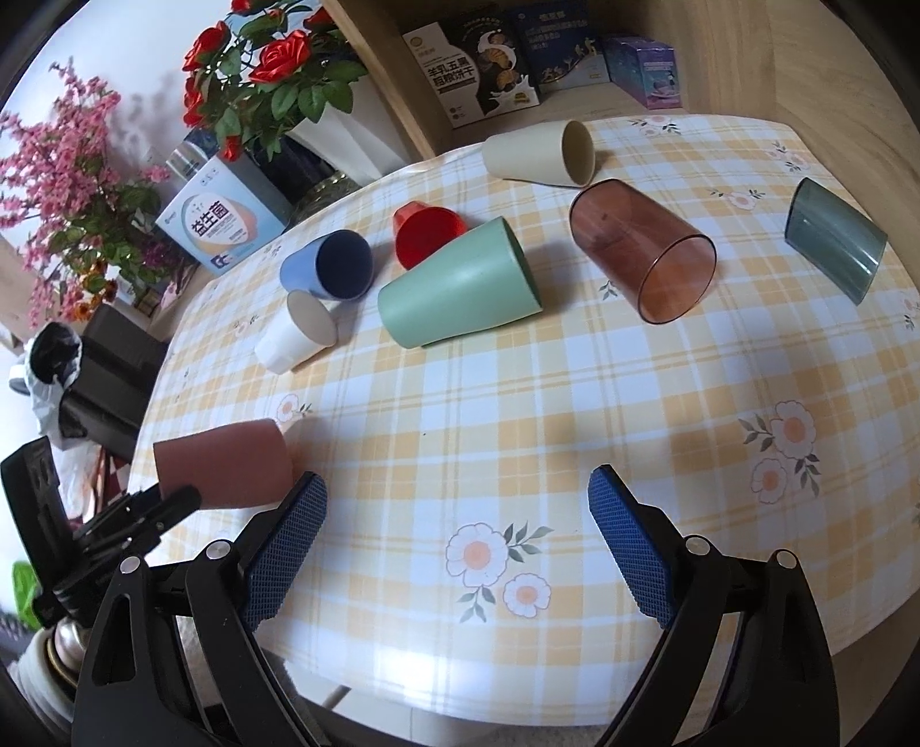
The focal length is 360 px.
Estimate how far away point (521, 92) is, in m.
0.458
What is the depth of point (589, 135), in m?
0.269
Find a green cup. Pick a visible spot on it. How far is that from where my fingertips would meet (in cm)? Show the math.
Where the fingertips would meet: pixel (456, 480), depth ~ 12.9 cm
Green cup: pixel (477, 284), depth ~ 21.1 cm
Ahead = object depth - fingertip depth = 21.1 - 12.9 = 8.2 cm
Right of the fingertips ~ 1.4 cm
Down from the fingertips ~ -9.6 cm
Distance = sqrt(ahead**2 + right**2 + down**2) = sqrt(8.2**2 + 1.4**2 + (-9.6)**2) = 12.7 cm
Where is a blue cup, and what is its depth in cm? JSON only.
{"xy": [333, 268], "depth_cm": 32.0}
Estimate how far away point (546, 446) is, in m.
0.203
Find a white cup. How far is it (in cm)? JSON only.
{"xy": [302, 328], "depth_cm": 28.2}
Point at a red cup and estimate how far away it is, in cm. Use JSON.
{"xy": [423, 229], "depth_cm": 28.2}
